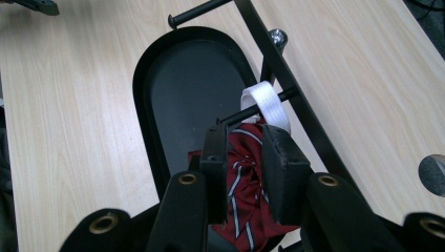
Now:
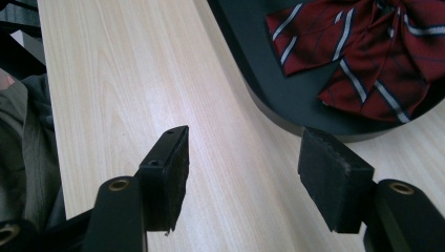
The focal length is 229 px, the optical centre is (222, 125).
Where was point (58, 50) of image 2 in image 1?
[22, 147]
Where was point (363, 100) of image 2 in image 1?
[237, 235]
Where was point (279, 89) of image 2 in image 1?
hidden
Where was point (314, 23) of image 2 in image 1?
hidden
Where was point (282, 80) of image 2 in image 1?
hidden
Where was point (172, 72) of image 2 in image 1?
[118, 184]
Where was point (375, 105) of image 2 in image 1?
[242, 242]
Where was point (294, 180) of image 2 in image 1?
out of view
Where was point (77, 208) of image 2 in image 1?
out of view
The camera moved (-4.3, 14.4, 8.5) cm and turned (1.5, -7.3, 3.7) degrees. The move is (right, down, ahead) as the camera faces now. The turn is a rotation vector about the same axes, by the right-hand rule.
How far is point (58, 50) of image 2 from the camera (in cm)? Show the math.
Same point in image 1: (22, 147)
Lens distortion: small
Without the rotation = (22, 147) rotated by (-1.5, 7.3, -3.7) degrees = (70, 162)
Shift in y = 162 - 50 = 112 px
Pixels from centre = 162 - 125 = 37 px
Depth = (focal length · move down - pixels from centre · move ahead) / shift = (229 · 14.4 - 37 · 8.5) / 112 = (3297.6 - 314.5) / 112 = 2983.1 / 112 = 26.6 cm
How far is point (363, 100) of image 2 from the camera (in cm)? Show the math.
Same point in image 1: (237, 235)
Lens distortion: small
Without the rotation = (237, 235) rotated by (-1.5, 7.3, -3.7) degrees = (275, 242)
Shift in y = 242 - 100 = 142 px
Pixels from centre = 242 - 125 = 117 px
Depth = (focal length · move down - pixels from centre · move ahead) / shift = (229 · 14.4 - 117 · 8.5) / 142 = (3297.6 - 994.5) / 142 = 2303.1 / 142 = 16.2 cm
